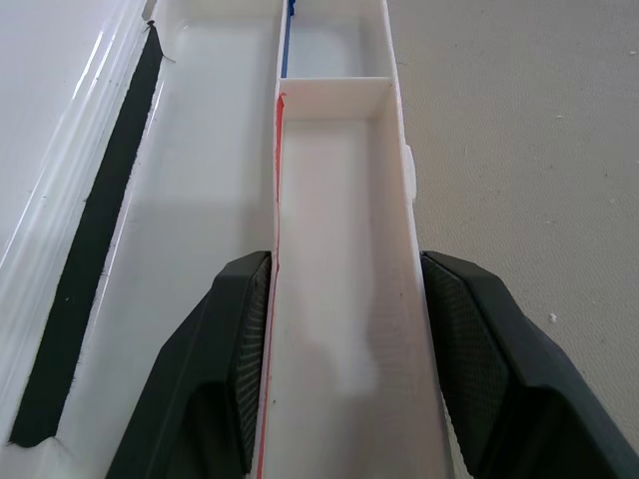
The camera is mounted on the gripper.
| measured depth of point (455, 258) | 0.10 m. |
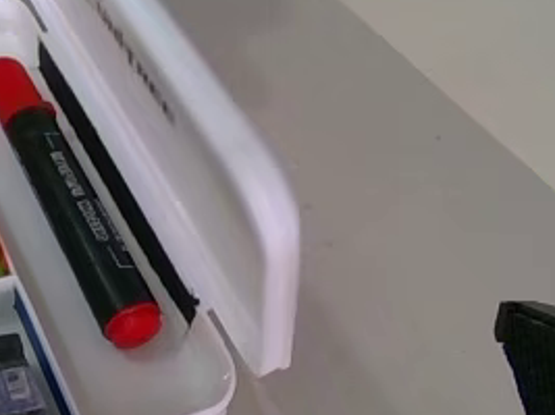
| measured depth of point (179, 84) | 0.20 m. |
